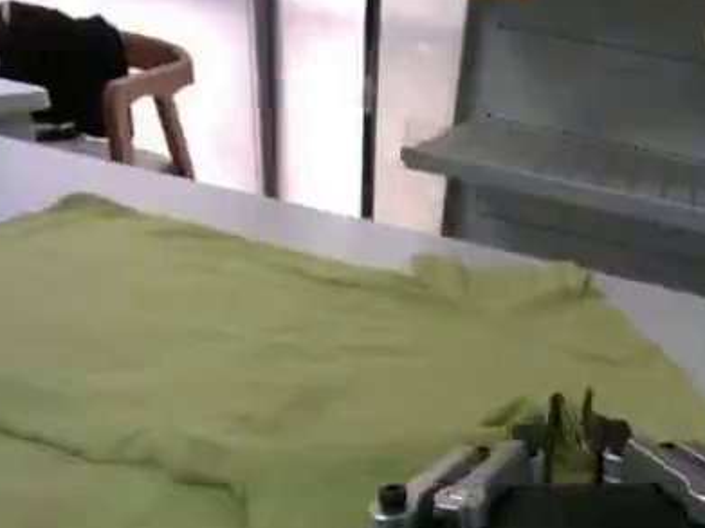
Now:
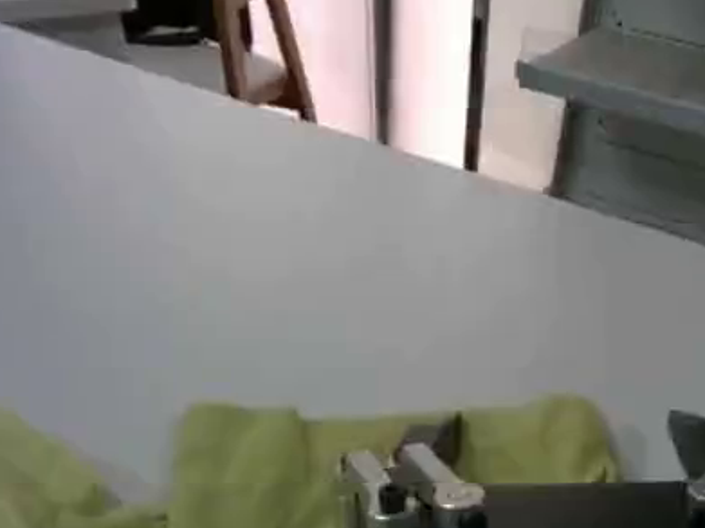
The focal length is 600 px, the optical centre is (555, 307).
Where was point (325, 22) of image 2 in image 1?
[212, 115]
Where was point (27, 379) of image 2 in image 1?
[107, 340]
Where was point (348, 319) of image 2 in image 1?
[314, 304]
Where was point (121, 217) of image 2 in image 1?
[129, 252]
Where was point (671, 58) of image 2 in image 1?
[533, 142]
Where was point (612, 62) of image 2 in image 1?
[484, 146]
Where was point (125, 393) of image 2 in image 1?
[176, 345]
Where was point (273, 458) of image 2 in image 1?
[285, 370]
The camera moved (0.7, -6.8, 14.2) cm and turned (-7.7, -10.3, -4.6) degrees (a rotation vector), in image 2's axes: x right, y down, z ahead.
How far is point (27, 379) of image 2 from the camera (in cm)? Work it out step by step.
Match in image 1: (107, 340)
Lens distortion: too large to triangulate
Depth ≈ 20.4 cm
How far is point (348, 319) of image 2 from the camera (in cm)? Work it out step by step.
Match in image 1: (314, 304)
Lens distortion: small
With the camera's turn undone = (314, 304) rotated by (7.7, 10.3, 4.6) degrees = (434, 211)
Shift in y = 211 - 319 = -108 px
Pixels from centre = 211 - 307 = -96 px
Depth = (focal length · move down - pixels from centre · move ahead) / shift = (600 · (-6.8) - (-96) · 14.2) / (-108) = (-4080 - (-1363.2)) / (-108) = -2716.8 / (-108) = 25.2 cm
